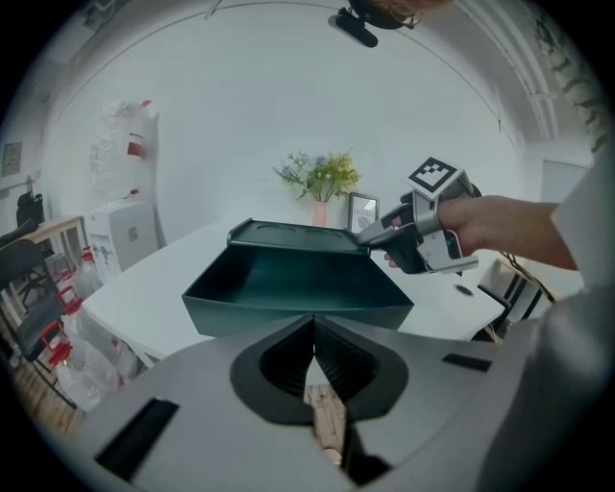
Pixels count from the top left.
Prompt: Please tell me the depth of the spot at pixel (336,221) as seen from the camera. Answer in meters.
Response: 0.673 m.

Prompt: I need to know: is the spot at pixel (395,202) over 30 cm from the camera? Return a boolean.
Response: True

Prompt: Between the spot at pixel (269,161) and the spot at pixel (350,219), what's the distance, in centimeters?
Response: 43.1 cm.

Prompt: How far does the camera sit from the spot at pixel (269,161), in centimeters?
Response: 55.3 cm.

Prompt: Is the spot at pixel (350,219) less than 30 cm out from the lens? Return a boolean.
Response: False

